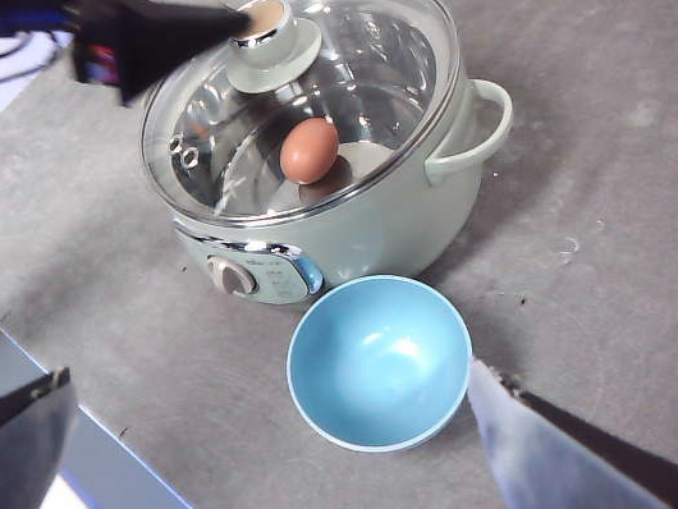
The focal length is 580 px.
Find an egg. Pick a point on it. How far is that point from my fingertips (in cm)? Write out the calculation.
Where the fingertips would meet: pixel (278, 383), depth ≈ 13.4 cm
Egg: pixel (310, 146), depth ≈ 44.4 cm
Ahead = object depth - fingertip depth = 44.4 - 13.4 = 31.0 cm
Right of the fingertips ≈ 2.4 cm
Down from the fingertips ≈ -12.3 cm
Total distance = √(ahead² + right² + down²) = √(31.0² + 2.4² + (-12.3)²) = 33.4 cm
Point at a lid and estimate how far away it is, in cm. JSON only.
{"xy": [380, 76], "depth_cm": 45.1}
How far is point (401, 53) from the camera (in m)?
0.420
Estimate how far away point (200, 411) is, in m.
0.461
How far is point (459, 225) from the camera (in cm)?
42.1
